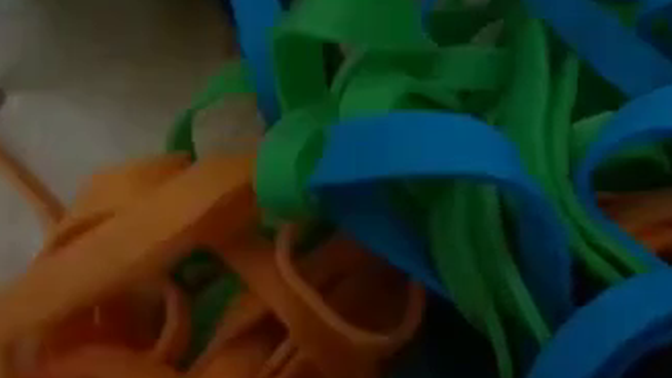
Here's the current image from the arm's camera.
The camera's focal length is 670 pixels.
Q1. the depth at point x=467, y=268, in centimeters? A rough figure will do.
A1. 8

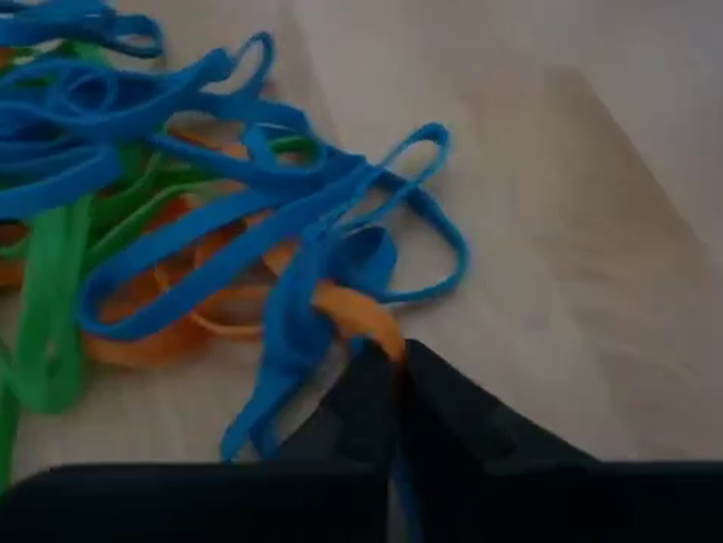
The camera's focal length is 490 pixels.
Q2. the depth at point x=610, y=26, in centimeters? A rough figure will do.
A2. 18

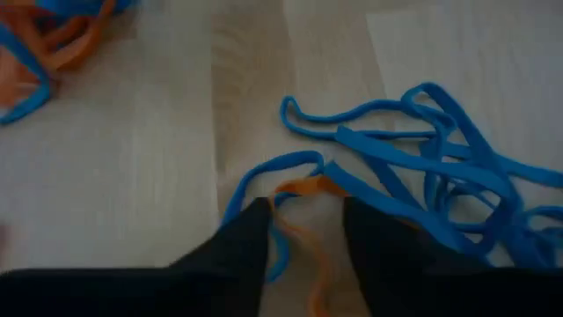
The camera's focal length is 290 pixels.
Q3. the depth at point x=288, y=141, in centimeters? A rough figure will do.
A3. 14

